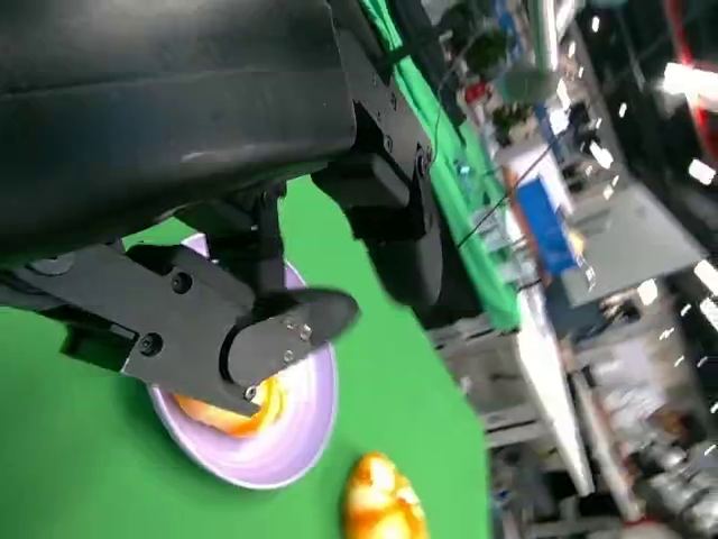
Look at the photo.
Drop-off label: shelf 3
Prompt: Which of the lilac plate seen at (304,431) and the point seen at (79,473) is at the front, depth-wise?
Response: the point seen at (79,473)

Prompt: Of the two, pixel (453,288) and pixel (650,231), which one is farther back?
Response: pixel (650,231)

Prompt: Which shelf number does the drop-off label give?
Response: Shelf 3

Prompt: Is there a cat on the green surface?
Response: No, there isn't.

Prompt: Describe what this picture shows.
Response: A black robot gripper hovers over a pale purple bowl holding an orange and yellow item on a green surface, with a similar item lying nearby and a cluttered, blurry room behind.

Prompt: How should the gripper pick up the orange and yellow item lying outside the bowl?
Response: Close the fingers gently around its sides, in case it is soft, and lift it straight up.

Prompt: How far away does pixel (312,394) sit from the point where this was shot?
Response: 39.9 centimetres

